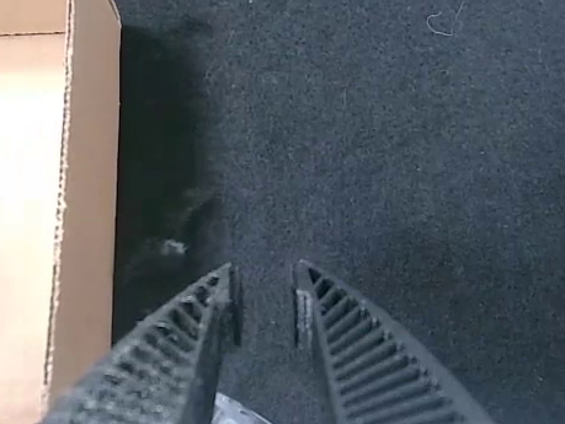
(1) What's the camera's distance to the surface at column 451, row 245?
Solution: about 0.184 m
(2) What's the camera's distance to the surface at column 58, row 328?
Solution: about 0.131 m
(3) What's the camera's distance to the surface at column 472, row 352?
Solution: about 0.173 m
(4) What's the camera's distance to the surface at column 140, row 248?
Solution: about 0.191 m
